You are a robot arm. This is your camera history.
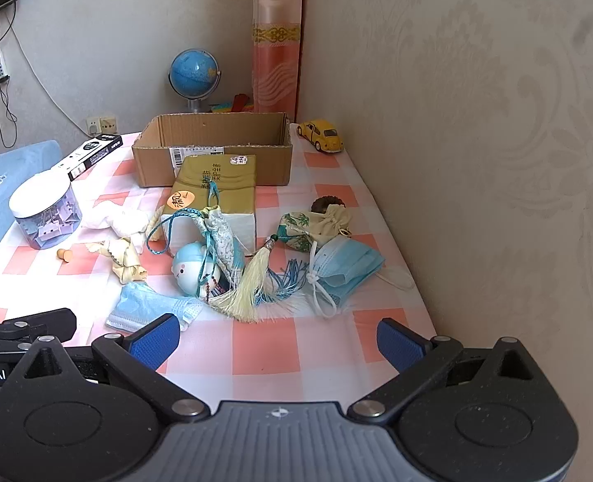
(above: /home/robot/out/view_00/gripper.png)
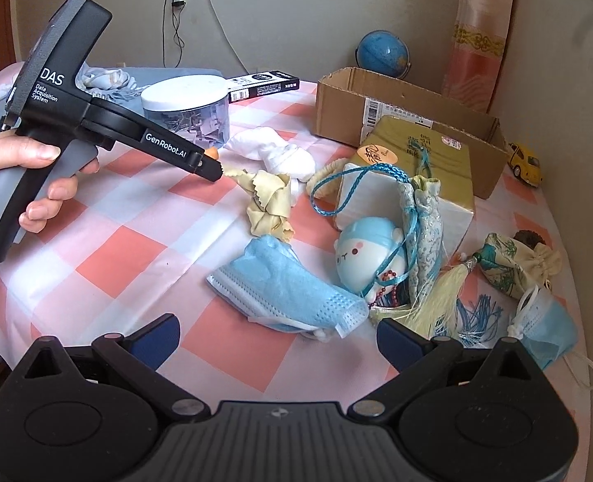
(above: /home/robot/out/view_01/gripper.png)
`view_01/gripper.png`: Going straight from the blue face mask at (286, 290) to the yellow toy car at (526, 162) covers 42.4 centimetres.
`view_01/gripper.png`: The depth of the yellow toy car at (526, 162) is 35.0 centimetres.
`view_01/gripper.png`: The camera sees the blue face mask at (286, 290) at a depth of 15.4 centimetres.
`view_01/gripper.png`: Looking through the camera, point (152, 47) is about 141.8 centimetres away.
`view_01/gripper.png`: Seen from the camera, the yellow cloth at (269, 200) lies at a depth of 20.9 centimetres.
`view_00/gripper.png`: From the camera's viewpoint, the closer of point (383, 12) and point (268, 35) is point (383, 12).
